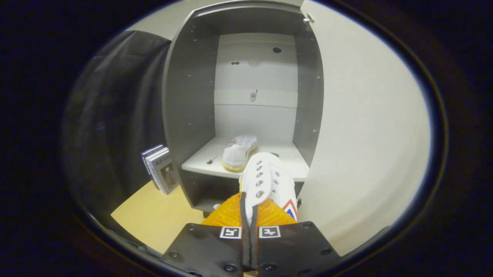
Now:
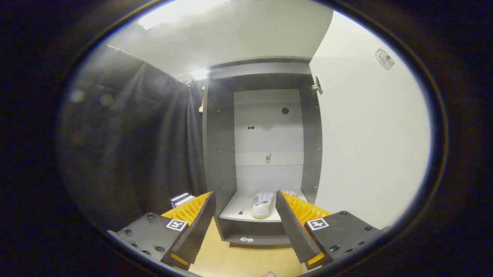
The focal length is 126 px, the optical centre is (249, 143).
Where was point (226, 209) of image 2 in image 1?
[193, 157]
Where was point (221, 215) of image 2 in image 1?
[183, 165]
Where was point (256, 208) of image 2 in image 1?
[227, 150]
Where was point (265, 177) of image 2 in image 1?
[249, 121]
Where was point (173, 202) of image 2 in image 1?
[144, 156]
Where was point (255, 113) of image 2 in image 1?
[241, 50]
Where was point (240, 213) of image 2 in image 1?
[209, 162]
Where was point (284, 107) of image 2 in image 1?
[276, 47]
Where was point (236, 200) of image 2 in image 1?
[210, 147]
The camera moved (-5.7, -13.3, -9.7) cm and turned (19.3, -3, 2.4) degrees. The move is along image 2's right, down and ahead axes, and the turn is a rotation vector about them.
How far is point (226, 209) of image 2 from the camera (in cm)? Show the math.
Match in image 1: (193, 157)
Lens distortion: too large to triangulate
Depth ≈ 43.6 cm
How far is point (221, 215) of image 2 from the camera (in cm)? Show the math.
Match in image 1: (183, 165)
Lens distortion: too large to triangulate
Depth ≈ 38.4 cm
